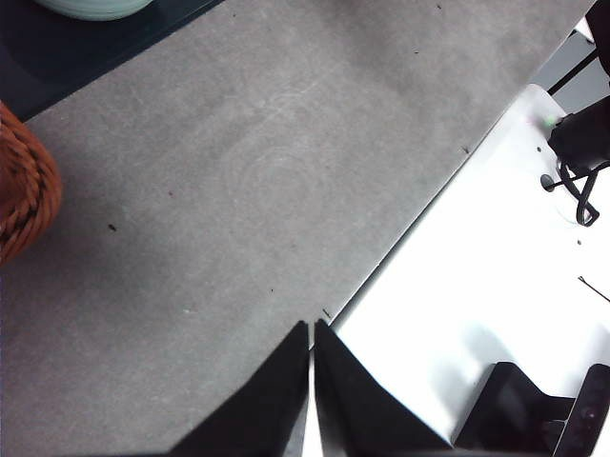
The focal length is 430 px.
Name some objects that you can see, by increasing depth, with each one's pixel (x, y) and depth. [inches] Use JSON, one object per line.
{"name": "brown woven basket", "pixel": [30, 187], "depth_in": 8.2}
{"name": "dark blue tray", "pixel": [46, 56], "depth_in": 11.3}

